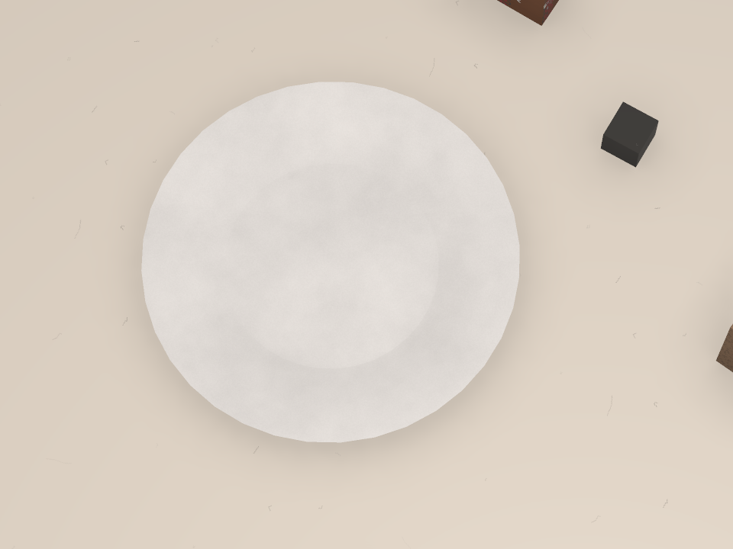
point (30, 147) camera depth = 1.43 m.
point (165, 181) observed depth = 1.41 m.
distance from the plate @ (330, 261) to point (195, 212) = 0.09 m.
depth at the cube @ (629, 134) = 1.40 m.
